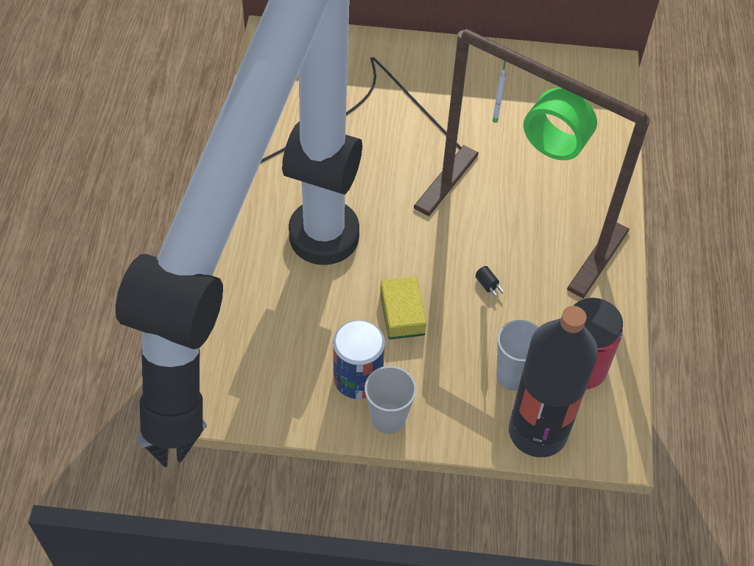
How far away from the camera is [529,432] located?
1605 mm

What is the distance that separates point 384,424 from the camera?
163.5 cm

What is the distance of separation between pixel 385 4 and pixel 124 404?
3.504 ft

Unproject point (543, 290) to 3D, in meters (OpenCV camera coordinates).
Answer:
(0.265, 0.011, 1.818)

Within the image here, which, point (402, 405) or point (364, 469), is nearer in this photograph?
point (402, 405)

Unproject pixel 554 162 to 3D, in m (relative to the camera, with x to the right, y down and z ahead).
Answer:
(0.304, -0.207, 1.967)

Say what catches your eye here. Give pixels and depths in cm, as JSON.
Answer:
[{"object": "bottle", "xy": [553, 384], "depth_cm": 148.0}, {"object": "cup", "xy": [516, 347], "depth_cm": 170.6}]

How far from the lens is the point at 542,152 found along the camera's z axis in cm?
166.6

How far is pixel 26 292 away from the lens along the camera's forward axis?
270.4cm

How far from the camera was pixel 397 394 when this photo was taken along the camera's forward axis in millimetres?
1669

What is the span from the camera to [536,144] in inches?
65.37

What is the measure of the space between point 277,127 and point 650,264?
118.5 cm

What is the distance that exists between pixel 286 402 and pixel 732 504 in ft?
3.960

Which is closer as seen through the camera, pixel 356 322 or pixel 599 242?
pixel 356 322

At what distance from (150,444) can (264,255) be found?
0.505m

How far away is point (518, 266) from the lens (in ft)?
6.043

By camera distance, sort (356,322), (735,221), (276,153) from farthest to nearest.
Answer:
(735,221), (276,153), (356,322)

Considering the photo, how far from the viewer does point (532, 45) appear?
2.124 m
